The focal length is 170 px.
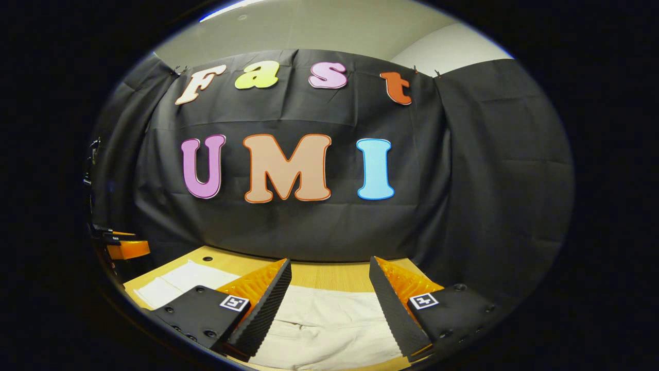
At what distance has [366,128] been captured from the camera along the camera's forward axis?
63.6cm

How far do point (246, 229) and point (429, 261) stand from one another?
36.91 inches

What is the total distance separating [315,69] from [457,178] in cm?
93.6

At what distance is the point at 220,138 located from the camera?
1.690ft

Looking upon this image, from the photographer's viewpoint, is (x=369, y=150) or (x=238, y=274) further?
(x=369, y=150)

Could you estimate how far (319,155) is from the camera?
600mm

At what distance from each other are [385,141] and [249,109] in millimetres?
593

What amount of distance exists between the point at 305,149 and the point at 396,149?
385mm

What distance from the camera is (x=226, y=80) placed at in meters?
0.501

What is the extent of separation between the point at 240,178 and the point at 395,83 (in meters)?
0.925

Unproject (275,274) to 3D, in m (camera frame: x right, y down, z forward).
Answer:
(-0.044, 0.076, 0.110)

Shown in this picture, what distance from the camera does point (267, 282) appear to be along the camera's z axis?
95mm

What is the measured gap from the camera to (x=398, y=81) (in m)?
0.675

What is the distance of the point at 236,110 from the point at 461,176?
109.9cm

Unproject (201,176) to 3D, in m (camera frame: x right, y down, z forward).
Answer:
(-0.524, -0.058, 0.520)

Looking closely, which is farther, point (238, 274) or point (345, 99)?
point (345, 99)

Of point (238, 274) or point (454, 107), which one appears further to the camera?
point (454, 107)

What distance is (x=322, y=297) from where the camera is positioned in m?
0.399

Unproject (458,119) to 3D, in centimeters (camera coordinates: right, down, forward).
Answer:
(70.4, -43.5, 62.3)

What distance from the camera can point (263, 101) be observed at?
22.25 inches

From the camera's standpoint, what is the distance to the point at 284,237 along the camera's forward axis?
608mm
